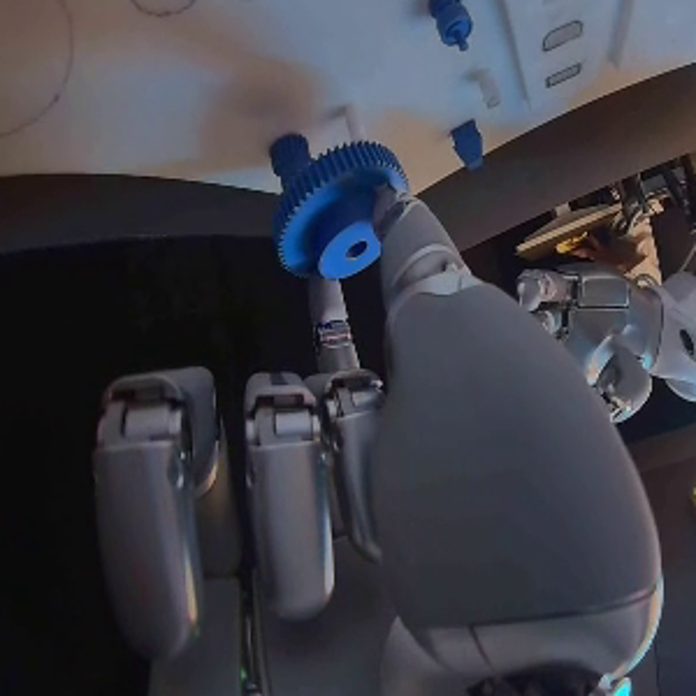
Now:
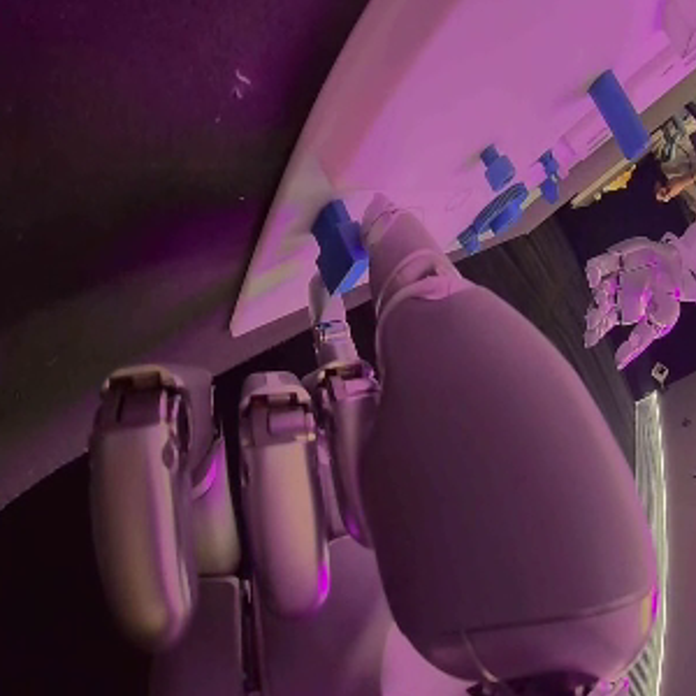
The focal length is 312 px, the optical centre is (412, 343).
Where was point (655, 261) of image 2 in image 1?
[627, 303]
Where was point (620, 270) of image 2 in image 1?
[571, 302]
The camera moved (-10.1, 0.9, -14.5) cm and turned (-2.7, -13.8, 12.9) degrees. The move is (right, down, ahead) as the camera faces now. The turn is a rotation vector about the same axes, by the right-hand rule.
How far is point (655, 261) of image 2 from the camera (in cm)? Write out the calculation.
In image 1: (627, 303)
Lens distortion: too large to triangulate
Depth by eye: about 30.5 cm
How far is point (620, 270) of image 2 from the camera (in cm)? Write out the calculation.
In image 1: (571, 302)
Lens distortion: too large to triangulate
Depth by eye: about 33.0 cm
